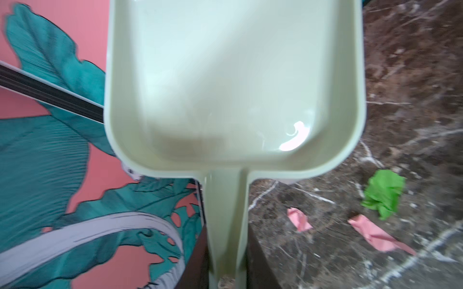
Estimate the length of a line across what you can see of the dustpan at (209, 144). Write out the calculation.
Physical size ≈ 10.7 cm
Endpoints: (110, 144), (356, 144)
Size in the image = 356 - 110 = 246 px
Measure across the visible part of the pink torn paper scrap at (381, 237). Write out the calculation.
Physical size ≈ 3.4 cm
Endpoints: (374, 247), (385, 232)
Size in the image = √((385 - 374)² + (247 - 232)²) = 19 px
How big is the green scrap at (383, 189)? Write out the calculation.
Physical size ≈ 7.6 cm
Endpoints: (377, 210), (389, 170)
Size in the image = √((389 - 377)² + (210 - 170)²) = 42 px
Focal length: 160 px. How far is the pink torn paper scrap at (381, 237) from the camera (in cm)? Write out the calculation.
Distance = focal length × physical size / size in the image = 160 × 3.4 / 19 = 28.6 cm
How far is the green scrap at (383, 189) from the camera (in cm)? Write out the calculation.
Distance = focal length × physical size / size in the image = 160 × 7.6 / 42 = 29.0 cm
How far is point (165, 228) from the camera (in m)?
0.49
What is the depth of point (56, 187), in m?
0.35
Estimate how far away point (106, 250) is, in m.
0.36
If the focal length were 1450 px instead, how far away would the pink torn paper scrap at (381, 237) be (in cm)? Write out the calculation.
Distance = focal length × physical size / size in the image = 1450 × 3.4 / 19 = 259.5 cm
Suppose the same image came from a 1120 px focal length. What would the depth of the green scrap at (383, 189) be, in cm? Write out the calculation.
Distance = focal length × physical size / size in the image = 1120 × 7.6 / 42 = 202.7 cm
